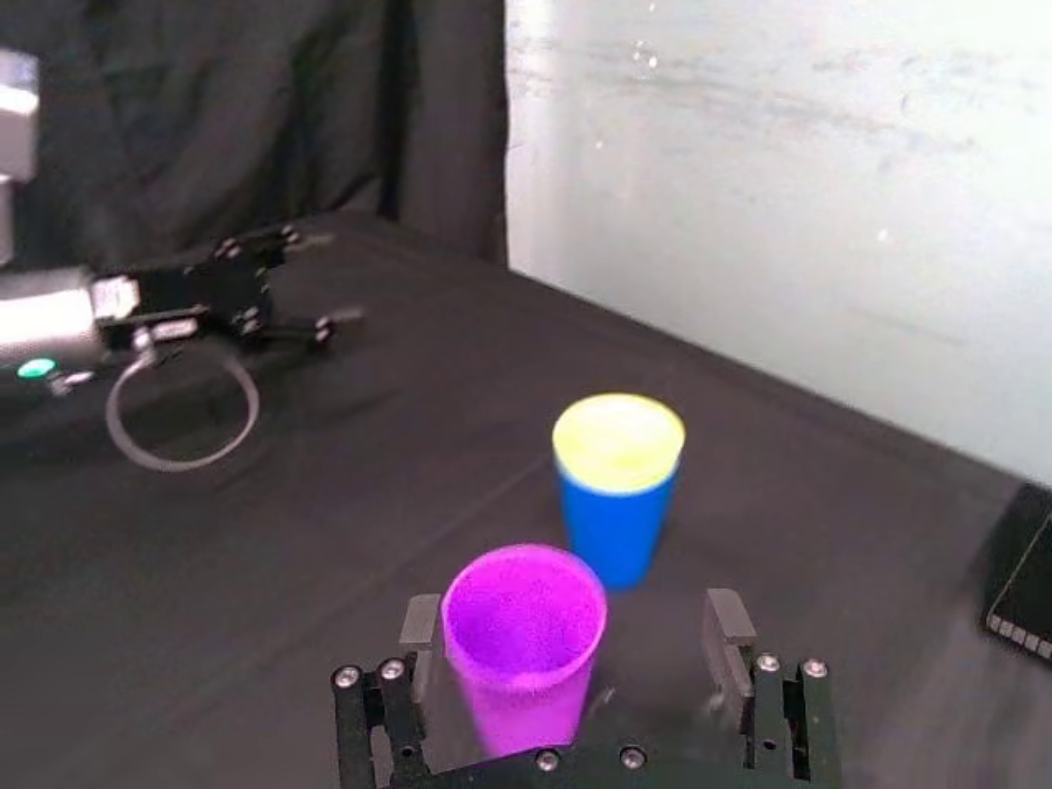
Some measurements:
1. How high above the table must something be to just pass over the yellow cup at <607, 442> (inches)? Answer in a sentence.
The top of the yellow cup at <607, 442> is 3.7 inches above the table.
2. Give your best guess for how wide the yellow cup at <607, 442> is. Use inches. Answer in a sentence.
Width-wise, the yellow cup at <607, 442> comes in at 2.5 inches.
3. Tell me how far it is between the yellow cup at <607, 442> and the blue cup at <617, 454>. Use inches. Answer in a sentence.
A string stretched from the yellow cup at <607, 442> to the blue cup at <617, 454> would measure 0.4 inches.
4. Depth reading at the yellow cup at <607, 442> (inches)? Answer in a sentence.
The range from the camera to the yellow cup at <607, 442> is 12.6 inches.
